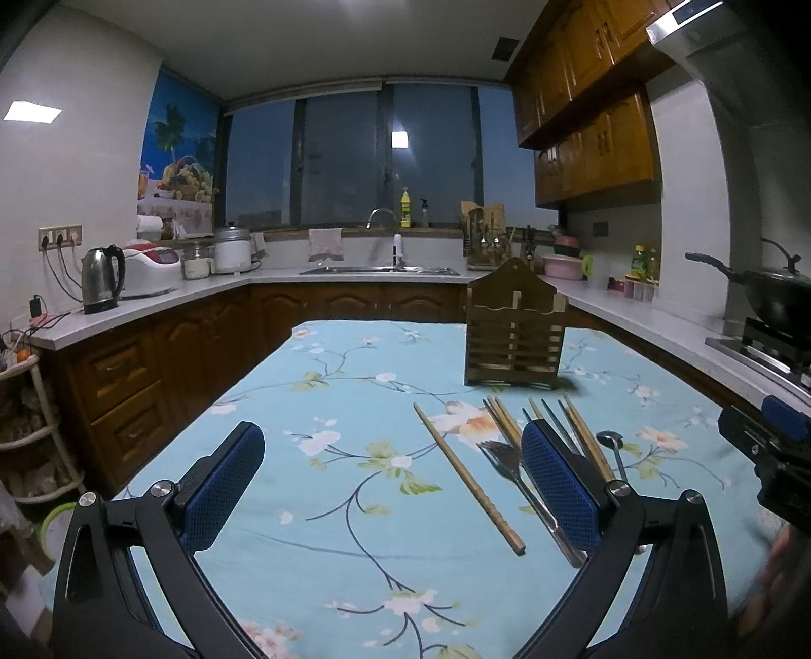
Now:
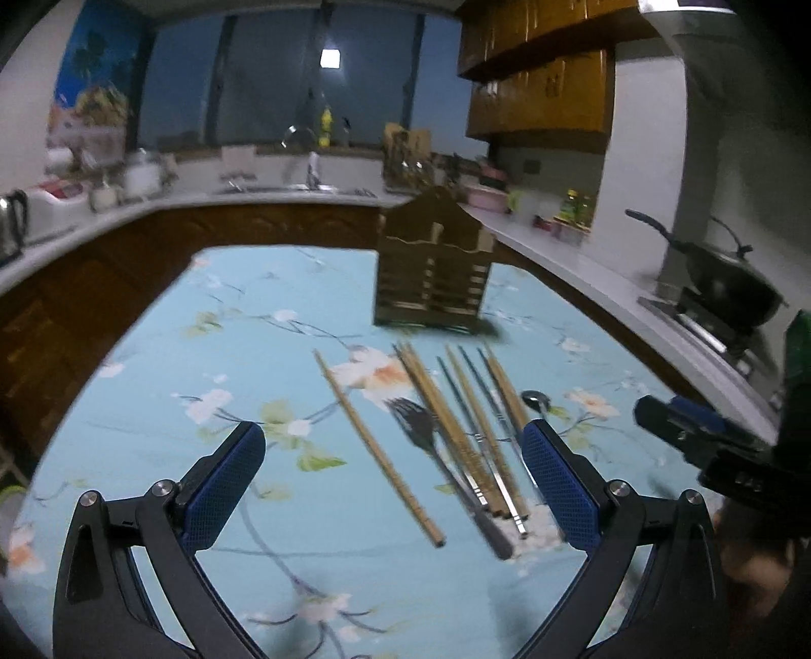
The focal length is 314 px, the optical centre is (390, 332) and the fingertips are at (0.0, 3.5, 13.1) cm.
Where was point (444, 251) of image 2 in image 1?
[524, 315]
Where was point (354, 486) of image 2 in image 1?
[447, 506]
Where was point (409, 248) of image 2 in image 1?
[493, 314]
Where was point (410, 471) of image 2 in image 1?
[497, 495]
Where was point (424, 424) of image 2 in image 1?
[511, 460]
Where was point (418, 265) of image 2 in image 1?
[503, 330]
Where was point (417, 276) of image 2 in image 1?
[503, 339]
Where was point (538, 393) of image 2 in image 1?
[611, 432]
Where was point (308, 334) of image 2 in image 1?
[408, 392]
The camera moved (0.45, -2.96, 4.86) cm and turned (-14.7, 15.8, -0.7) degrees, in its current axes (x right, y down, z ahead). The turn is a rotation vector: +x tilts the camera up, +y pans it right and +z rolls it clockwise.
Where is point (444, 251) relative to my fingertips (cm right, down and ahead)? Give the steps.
In image 1: (524, 315)
Lens distortion: too large to triangulate
Depth by eye: about 35.2 cm
Right of the camera: about 6.2 cm
Down from the camera: about -9.4 cm
Offset = (right, down, depth) - fingertips = (6.2, -9.4, 35.2) - (0.0, 3.5, 13.1) = (6.2, -12.9, 22.1) cm
Would the fingertips close on that exact spot? no
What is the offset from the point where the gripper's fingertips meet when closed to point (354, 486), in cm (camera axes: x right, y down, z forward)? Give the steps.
In image 1: (447, 506)
Lens distortion: too large to triangulate
Depth by eye: about 19.4 cm
Right of the camera: about -2.5 cm
Down from the camera: about 10.5 cm
Offset = (right, down, depth) - fingertips = (-2.5, 10.5, 19.4) - (0.0, 3.5, 13.1) = (-2.5, 7.0, 6.3) cm
Would the fingertips close on that exact spot? no
